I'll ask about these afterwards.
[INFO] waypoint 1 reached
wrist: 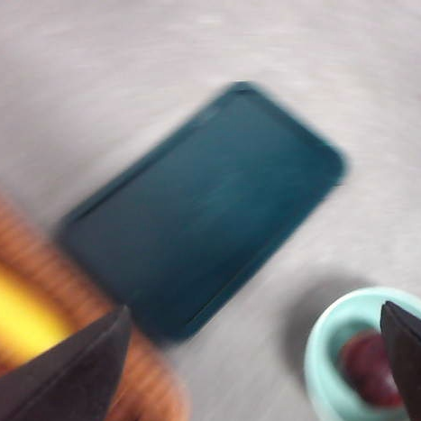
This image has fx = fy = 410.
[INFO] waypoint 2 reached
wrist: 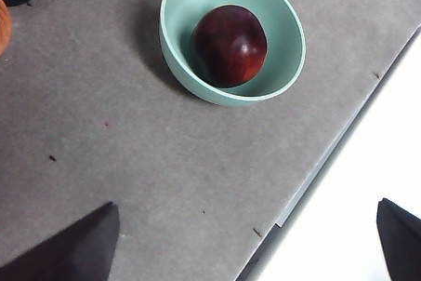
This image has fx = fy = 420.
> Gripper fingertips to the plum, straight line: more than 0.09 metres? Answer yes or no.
yes
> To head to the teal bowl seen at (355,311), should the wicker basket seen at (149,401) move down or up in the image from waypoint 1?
up
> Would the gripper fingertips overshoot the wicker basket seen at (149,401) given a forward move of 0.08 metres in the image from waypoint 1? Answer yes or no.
no
